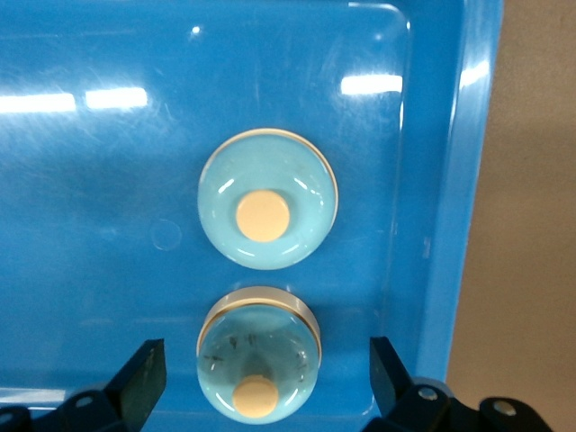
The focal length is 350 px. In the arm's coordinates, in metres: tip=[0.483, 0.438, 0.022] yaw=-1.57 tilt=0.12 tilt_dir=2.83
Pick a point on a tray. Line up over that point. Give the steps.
Tray: at (91, 226)
Where the gripper would land: (267, 344)
Offset right in the picture ≈ -0.090 m
Offset up in the picture ≈ 0.052 m
Picture right, in the arm's axes = (cos(yaw), sin(yaw)) = (cos(-1.57), sin(-1.57)) = (0.001, -1.000)
Picture up, in the arm's axes = (-sin(yaw), cos(yaw)) = (1.000, 0.001)
Move = offset right × picture right + offset up × picture up = -0.090 × (0.001, -1.000) + 0.052 × (1.000, 0.001) = (0.052, 0.090) m
Goal = tip + move = (0.483, 0.438) + (0.052, 0.090) = (0.535, 0.528) m
Length of the move = √(0.052² + 0.090²) = 0.104 m
Lined up before moving (within 0.02 m)? 0.104 ≥ 0.02, so no
